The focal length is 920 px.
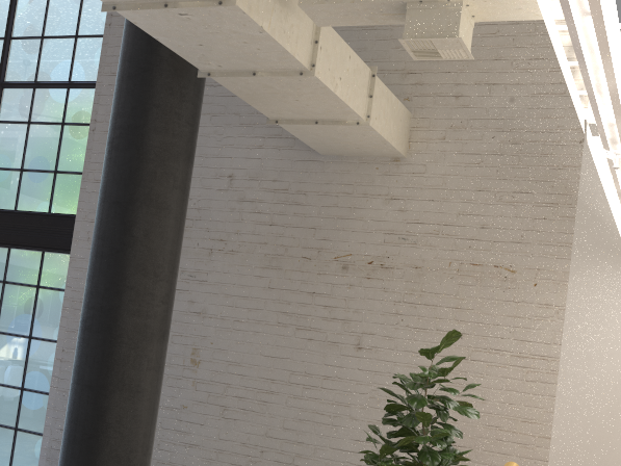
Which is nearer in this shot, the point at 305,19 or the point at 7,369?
the point at 305,19

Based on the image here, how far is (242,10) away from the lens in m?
3.81

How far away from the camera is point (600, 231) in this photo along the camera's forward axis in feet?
18.4

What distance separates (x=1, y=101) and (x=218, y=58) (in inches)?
160

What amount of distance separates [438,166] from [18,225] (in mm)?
3575

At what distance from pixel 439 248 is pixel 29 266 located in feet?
11.5

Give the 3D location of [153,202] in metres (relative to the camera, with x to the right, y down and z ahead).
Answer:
(-0.89, -0.17, 5.18)

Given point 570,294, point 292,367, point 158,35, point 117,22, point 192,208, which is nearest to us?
point 158,35

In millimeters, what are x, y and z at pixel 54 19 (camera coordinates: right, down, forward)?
(-2180, -1822, 7795)

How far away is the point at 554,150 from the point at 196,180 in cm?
247

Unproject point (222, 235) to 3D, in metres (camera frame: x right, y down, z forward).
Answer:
(-0.63, 0.02, 6.50)

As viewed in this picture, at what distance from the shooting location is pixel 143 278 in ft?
16.8

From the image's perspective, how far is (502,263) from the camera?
227 inches

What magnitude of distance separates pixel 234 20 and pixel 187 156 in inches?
60.9

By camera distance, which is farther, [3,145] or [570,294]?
[3,145]

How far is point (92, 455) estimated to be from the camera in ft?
16.3

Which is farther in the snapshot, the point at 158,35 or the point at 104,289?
the point at 104,289

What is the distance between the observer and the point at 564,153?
18.9 feet

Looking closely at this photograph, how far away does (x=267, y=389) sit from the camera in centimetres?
618

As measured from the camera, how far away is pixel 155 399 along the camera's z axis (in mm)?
5191

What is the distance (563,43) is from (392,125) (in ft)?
3.82

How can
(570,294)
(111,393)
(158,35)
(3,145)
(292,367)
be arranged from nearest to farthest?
(158,35)
(111,393)
(570,294)
(292,367)
(3,145)

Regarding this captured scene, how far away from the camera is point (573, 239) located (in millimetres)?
5652
